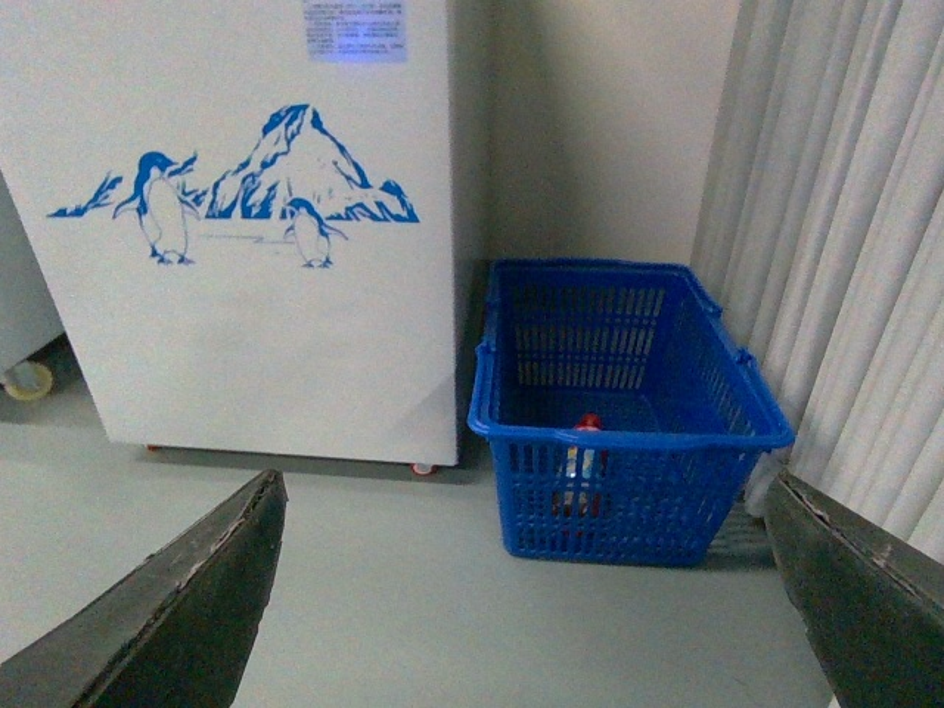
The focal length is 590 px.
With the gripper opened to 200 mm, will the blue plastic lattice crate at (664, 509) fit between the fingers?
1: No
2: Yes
1
